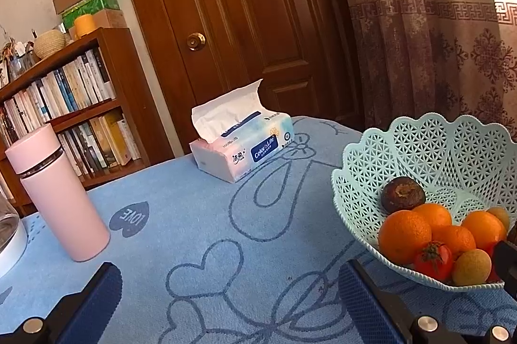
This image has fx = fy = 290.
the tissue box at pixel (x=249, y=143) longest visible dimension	6 inches
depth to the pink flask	10 inches
